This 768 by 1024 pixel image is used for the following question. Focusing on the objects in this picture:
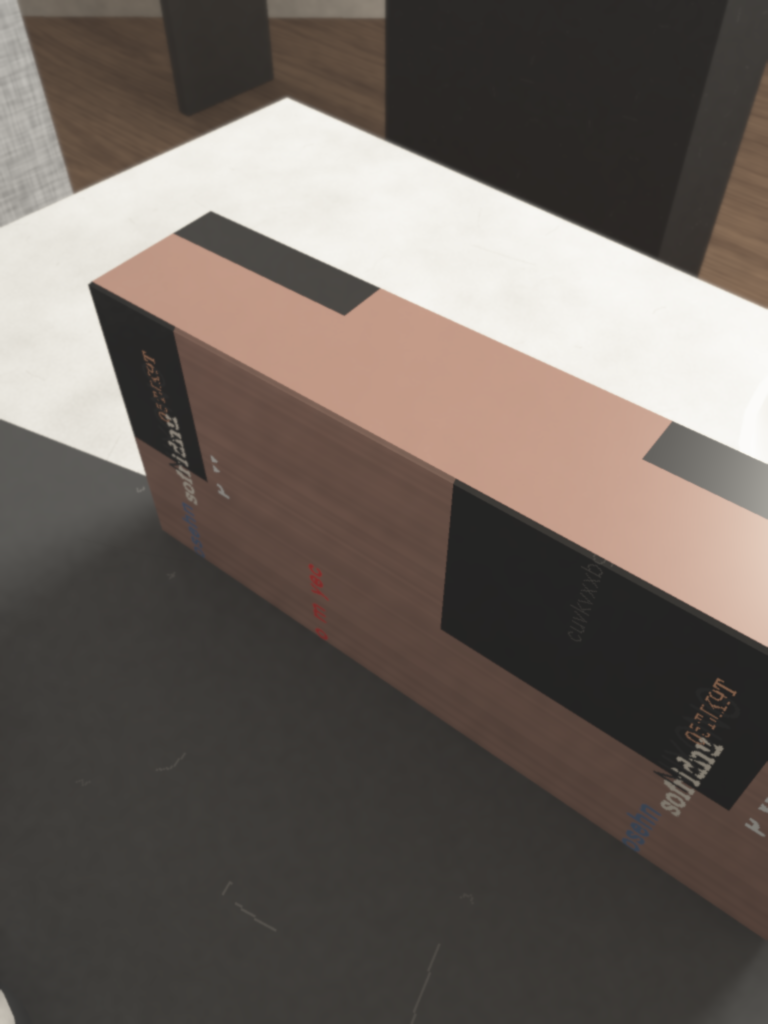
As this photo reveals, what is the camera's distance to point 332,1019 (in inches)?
6.93

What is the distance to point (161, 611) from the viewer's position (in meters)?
0.241

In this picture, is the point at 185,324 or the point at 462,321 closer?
the point at 185,324

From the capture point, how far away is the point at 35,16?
99.93 inches

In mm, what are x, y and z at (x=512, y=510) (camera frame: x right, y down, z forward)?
(22, 0, 149)

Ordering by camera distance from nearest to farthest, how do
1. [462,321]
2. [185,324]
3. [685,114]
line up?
1. [185,324]
2. [462,321]
3. [685,114]

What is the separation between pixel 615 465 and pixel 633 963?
0.351ft

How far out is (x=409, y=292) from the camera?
33.8 cm

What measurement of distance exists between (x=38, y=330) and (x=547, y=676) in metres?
0.240

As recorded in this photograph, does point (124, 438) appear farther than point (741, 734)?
Yes

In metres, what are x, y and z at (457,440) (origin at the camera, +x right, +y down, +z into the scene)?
(0.014, -0.013, 0.160)

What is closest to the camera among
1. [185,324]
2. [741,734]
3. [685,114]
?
[741,734]

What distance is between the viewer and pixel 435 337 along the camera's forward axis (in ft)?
0.590

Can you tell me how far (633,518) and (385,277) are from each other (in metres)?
0.221

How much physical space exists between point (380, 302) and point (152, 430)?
0.070 meters

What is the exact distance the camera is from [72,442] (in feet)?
0.932

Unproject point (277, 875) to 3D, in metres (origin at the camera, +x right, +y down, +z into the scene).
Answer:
(-0.024, 0.081, 0.194)

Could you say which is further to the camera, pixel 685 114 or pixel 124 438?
pixel 685 114

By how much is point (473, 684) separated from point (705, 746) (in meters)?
0.055

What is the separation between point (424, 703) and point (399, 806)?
2.6 cm

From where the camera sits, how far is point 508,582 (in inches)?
6.40

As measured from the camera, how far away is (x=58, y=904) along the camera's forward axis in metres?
0.190

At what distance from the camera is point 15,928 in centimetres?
18.7
